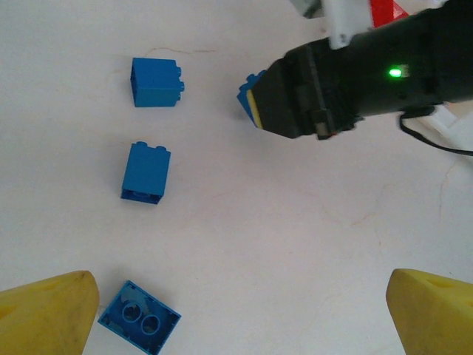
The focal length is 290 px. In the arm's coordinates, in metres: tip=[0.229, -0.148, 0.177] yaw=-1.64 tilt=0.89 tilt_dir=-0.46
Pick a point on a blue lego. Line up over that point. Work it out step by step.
Blue lego: at (135, 316)
Going straight down, the gripper lands at: (156, 286)
Offset right in the picture ≈ -0.016 m
Offset up in the picture ≈ -0.019 m
Picture right, in the arm's axes = (cos(yaw), sin(yaw)) = (cos(-1.64), sin(-1.64)) = (-0.069, -0.998)
Picture up, in the arm's axes = (-sin(yaw), cos(yaw)) = (0.998, -0.069)
Move = offset right × picture right + offset up × picture up = -0.016 × (-0.069, -0.998) + (-0.019) × (0.998, -0.069) = (-0.018, 0.017) m
Target = tip + move = (0.229, -0.148) + (-0.018, 0.017) = (0.211, -0.131) m
Length of the move = √((-0.018)² + 0.017²) = 0.025 m
Lined up already (within 0.02 m)? 0.025 ≥ 0.02, so no
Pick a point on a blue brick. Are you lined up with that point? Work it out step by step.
Blue brick: at (145, 177)
Going straight down, the gripper lands at: (156, 286)
Offset right in the picture ≈ -0.020 m
Offset up in the picture ≈ 0.079 m
Picture right, in the arm's axes = (cos(yaw), sin(yaw)) = (cos(-1.64), sin(-1.64)) = (-0.069, -0.998)
Picture up, in the arm's axes = (-sin(yaw), cos(yaw)) = (0.998, -0.069)
Move = offset right × picture right + offset up × picture up = -0.020 × (-0.069, -0.998) + 0.079 × (0.998, -0.069) = (0.080, 0.015) m
Target = tip + move = (0.229, -0.148) + (0.080, 0.015) = (0.309, -0.133) m
Length of the move = √(0.080² + 0.015²) = 0.081 m
Lined up (within 0.02 m)? 0.081 ≥ 0.02, so no
